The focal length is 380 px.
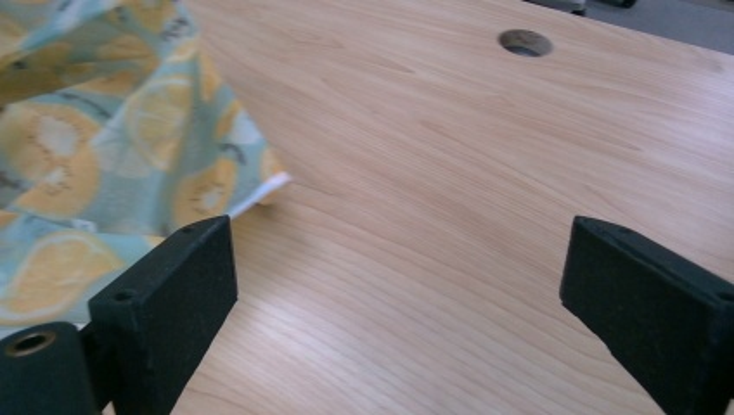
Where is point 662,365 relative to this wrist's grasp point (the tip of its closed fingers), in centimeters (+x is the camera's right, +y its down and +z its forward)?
(4.6, 2.3, -4.3)

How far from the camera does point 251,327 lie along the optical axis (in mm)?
178

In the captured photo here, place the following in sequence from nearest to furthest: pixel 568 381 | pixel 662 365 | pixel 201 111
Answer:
pixel 662 365 < pixel 568 381 < pixel 201 111

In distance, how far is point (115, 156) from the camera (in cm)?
18.9

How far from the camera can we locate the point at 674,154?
0.257m

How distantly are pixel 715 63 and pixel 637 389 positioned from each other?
32.6cm

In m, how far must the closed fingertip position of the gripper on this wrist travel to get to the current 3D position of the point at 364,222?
0.105

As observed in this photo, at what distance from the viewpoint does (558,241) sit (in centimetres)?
21.1

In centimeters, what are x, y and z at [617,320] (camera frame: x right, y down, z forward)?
(5.3, 2.4, 7.9)

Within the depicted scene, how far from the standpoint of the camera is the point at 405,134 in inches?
10.42

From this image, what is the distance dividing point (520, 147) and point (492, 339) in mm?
140

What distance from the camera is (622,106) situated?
28.9 cm

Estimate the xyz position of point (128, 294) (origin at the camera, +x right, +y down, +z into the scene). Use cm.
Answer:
(-4.0, 1.5, 6.3)

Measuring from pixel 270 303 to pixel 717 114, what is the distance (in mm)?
350

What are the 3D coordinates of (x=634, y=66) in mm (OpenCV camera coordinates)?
(233, -122, 324)

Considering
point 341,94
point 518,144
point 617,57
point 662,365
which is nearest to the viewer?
point 662,365

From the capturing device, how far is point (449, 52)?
33.2 cm

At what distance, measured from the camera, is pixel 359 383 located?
0.164 meters

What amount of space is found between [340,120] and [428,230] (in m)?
0.110

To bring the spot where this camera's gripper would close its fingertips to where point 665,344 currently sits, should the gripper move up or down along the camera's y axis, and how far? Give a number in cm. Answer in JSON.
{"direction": "down", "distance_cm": 1.9}

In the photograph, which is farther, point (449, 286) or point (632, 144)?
point (632, 144)

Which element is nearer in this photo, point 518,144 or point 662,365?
point 662,365

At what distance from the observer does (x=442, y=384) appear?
0.538 ft

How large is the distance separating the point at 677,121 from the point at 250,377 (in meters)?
0.336

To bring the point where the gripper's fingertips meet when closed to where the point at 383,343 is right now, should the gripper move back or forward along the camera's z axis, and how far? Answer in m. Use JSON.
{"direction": "forward", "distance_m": 0.063}

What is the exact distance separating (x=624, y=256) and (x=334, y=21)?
355mm

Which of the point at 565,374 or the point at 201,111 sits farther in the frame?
the point at 201,111
